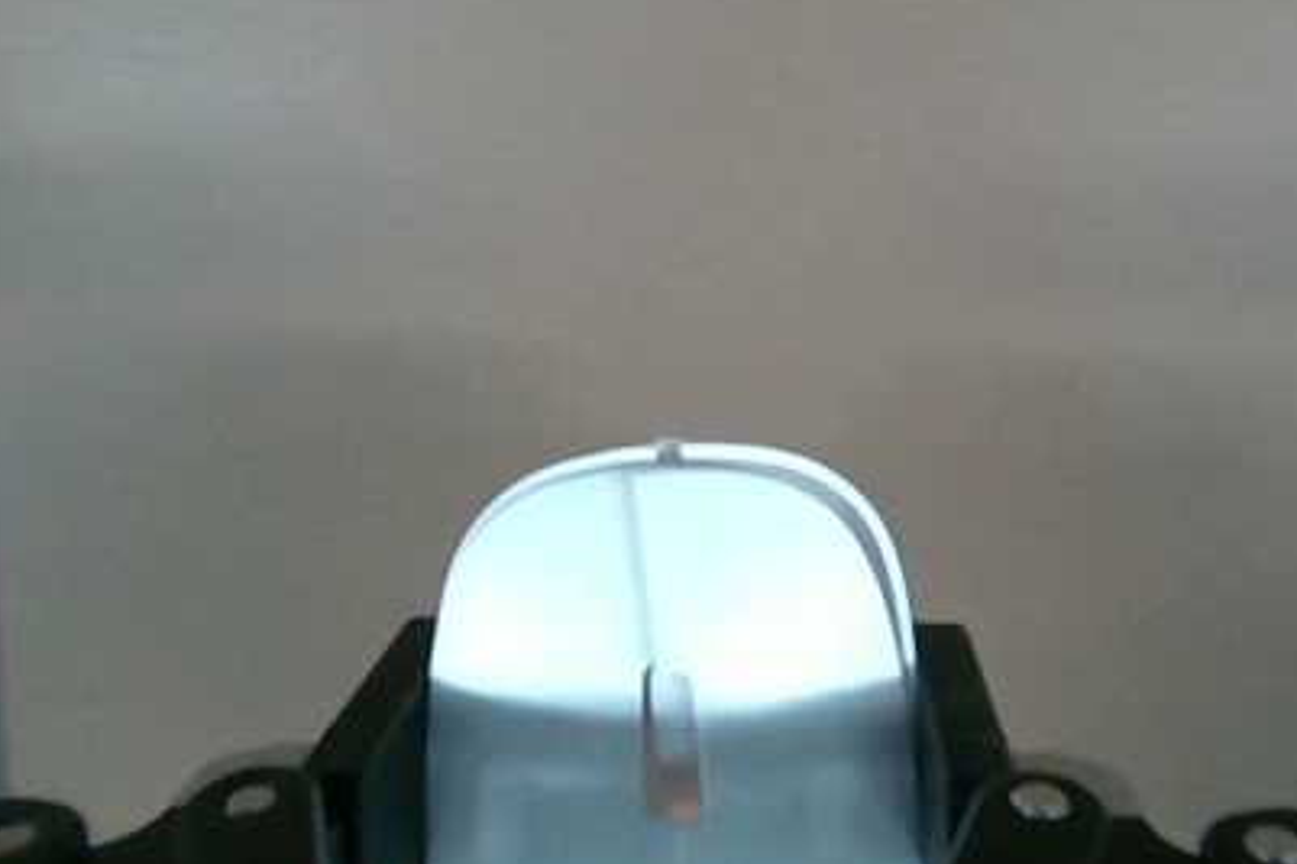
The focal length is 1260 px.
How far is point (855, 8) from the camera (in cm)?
29.7
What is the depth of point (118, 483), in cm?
31.3
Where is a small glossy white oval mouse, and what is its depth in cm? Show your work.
Pixel: (674, 639)
Endpoints: (431, 728), (910, 728)
Apparent size = 910 - 431 = 479 px
True size ≈ 5.2 cm
Distance from the camera = focal length * true size / apparent size = 1260 * 5.2 / 479 = 13.7 cm
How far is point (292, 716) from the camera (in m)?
0.315
